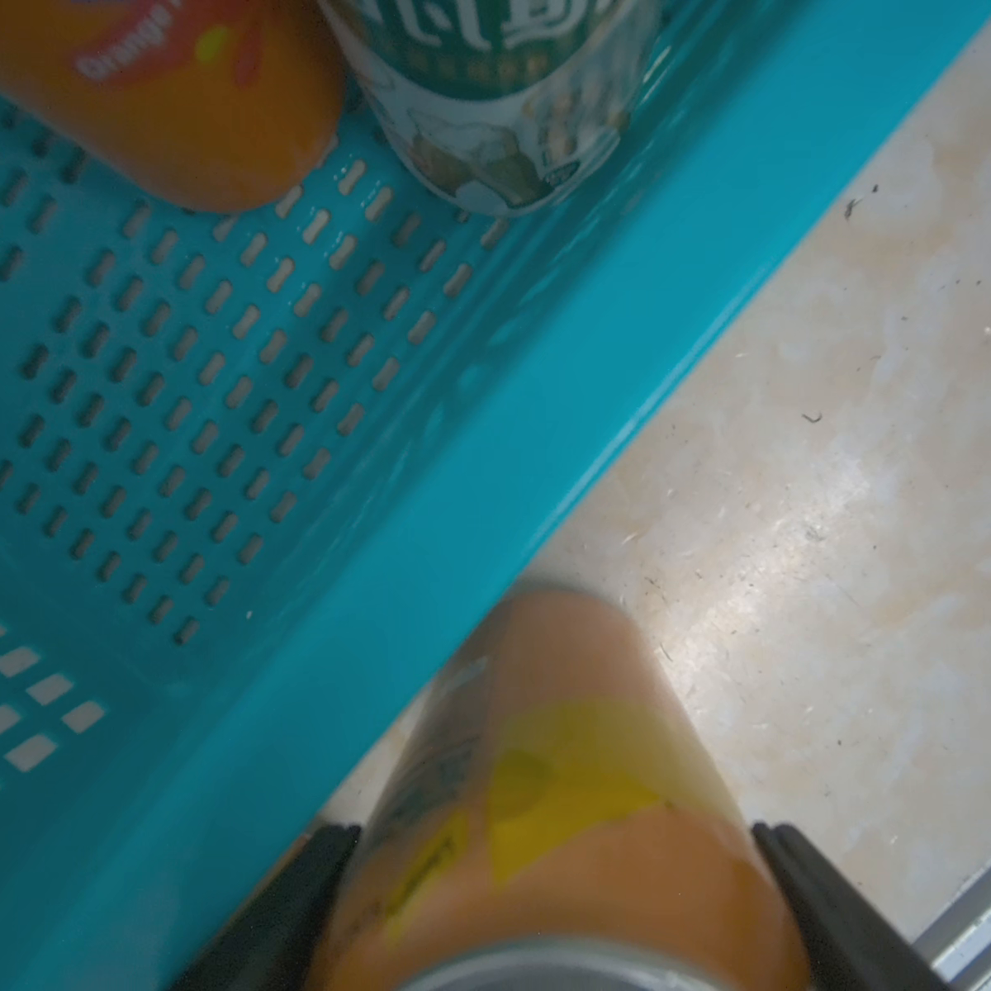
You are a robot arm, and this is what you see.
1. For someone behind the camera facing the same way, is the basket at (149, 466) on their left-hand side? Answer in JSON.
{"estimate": "yes"}
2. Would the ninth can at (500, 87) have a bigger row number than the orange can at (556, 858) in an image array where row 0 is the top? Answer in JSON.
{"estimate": "no"}
